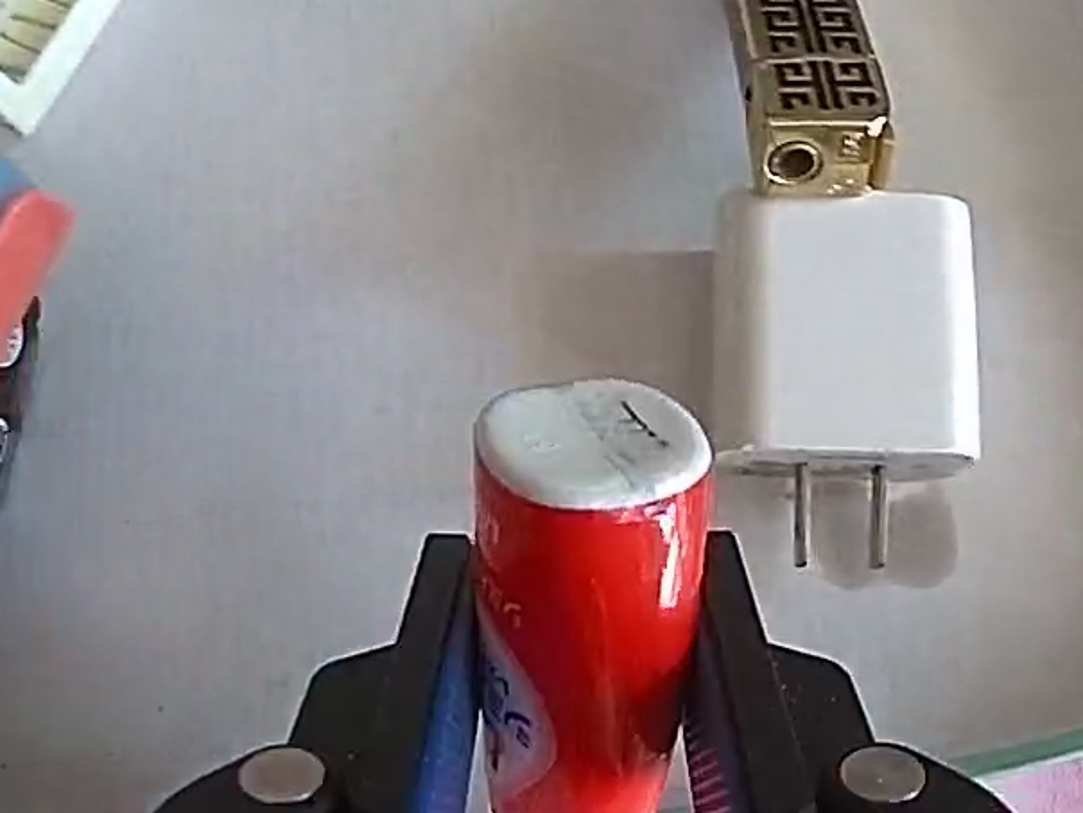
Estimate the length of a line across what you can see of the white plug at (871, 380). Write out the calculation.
True size ≈ 4.1 cm
Endpoints: (714, 380), (978, 380)
Size in pixels = 978 − 714 = 264 px
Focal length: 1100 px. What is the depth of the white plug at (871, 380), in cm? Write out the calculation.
Distance from the camera = focal length × true size / size in pixels = 1100 × 4.1 / 264 = 17.1 cm
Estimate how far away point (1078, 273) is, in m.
0.188
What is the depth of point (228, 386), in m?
0.192
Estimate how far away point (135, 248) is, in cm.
20.3
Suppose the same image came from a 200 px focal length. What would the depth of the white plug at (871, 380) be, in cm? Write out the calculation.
Distance from the camera = focal length × true size / size in pixels = 200 × 4.1 / 264 = 3.1 cm
